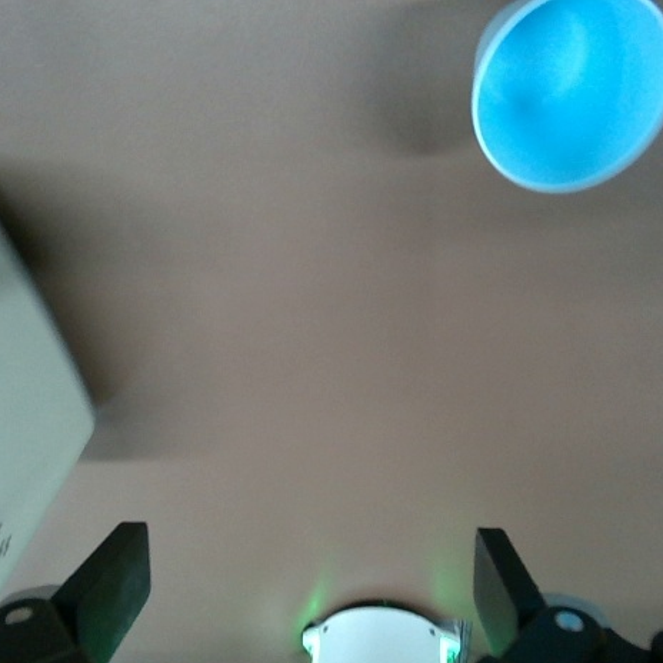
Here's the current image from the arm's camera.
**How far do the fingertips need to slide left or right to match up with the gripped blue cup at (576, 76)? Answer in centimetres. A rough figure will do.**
It's 13cm to the right.

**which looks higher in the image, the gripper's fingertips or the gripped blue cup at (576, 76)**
In the image, the gripped blue cup at (576, 76) appears higher than the gripper's fingertips.

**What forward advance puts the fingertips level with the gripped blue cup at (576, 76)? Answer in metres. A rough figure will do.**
The gripped blue cup at (576, 76) is 0.13m ahead.

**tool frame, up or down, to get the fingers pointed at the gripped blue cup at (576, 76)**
Shift up.

